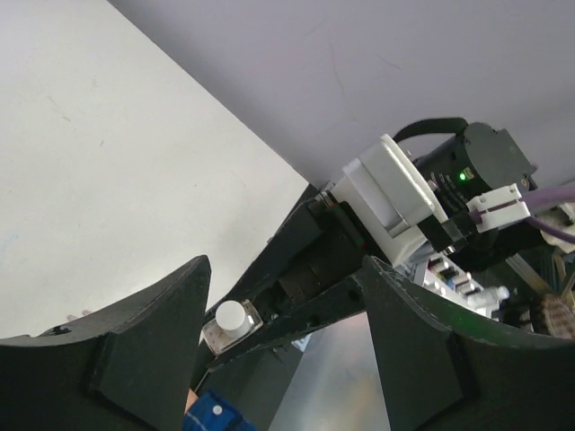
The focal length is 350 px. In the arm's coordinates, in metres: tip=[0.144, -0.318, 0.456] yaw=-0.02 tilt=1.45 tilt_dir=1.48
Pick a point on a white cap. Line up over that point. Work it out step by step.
White cap: pixel (232, 321)
Where the gripper would land: (219, 307)
Gap right in the picture ≈ 0.006 m
Gap up in the picture ≈ -0.008 m
Picture right, in the arm's axes = (cos(yaw), sin(yaw)) = (cos(-0.02), sin(-0.02)) = (1.000, -0.020)
Picture up, in the arm's axes = (-sin(yaw), cos(yaw)) = (0.020, 1.000)
Move = gap right × picture right + gap up × picture up = 0.006 × (1.000, -0.020) + (-0.008) × (0.020, 1.000) = (0.006, -0.008) m
New position = tip + move = (0.144, -0.318) + (0.006, -0.008) = (0.150, -0.326) m
Length of the move = √(0.006² + (-0.008)²) = 0.010 m
Lined up before the move (within 0.02 m)? 0.010 < 0.02, so yes
